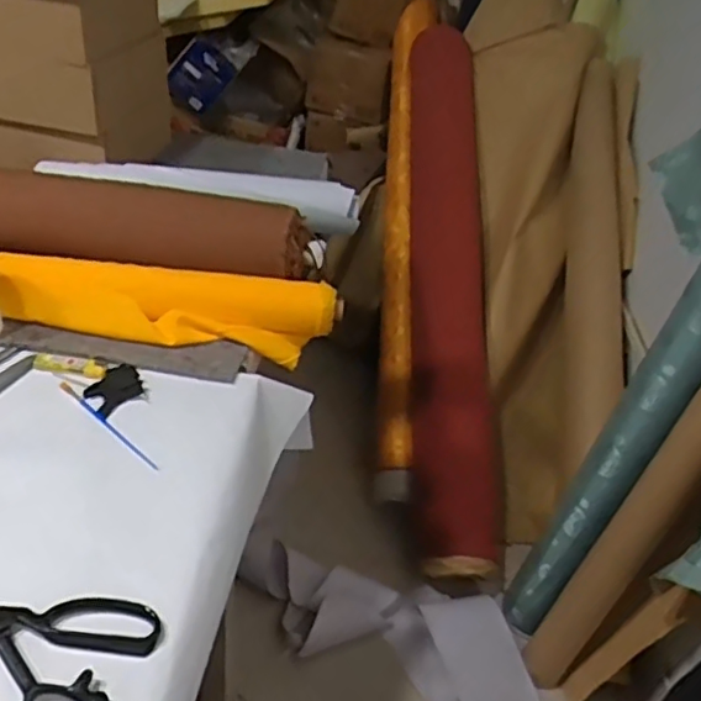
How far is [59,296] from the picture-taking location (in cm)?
83.2

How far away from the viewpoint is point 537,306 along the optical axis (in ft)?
5.512

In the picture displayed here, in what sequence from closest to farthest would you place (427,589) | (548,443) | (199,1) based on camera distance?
1. (427,589)
2. (548,443)
3. (199,1)

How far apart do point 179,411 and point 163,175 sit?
45.0cm

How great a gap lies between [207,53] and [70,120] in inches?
45.02

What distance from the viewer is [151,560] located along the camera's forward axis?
23.01 inches

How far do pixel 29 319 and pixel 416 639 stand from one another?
0.908 metres

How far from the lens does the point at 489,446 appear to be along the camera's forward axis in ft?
5.424

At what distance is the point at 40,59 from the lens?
101.0 centimetres

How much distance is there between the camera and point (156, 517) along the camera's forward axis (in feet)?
2.046

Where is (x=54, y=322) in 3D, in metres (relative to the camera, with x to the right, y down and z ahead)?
(-0.349, -0.033, 0.831)

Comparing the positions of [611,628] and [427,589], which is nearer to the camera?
[611,628]

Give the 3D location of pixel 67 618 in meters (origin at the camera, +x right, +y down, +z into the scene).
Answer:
(-0.215, 0.204, 0.538)

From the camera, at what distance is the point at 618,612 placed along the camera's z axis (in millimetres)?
1219

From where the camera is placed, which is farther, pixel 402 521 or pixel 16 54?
pixel 402 521

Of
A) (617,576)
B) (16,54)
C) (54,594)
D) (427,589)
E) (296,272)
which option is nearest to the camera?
(54,594)

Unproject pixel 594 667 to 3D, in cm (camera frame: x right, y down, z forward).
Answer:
(42.7, 55.5, 124.6)

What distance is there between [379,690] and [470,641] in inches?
7.50

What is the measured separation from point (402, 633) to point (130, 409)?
2.705 feet

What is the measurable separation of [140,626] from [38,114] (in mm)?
830

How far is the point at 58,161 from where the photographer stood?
1056 millimetres

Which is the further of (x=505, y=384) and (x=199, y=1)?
(x=199, y=1)

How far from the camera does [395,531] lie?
5.078 ft
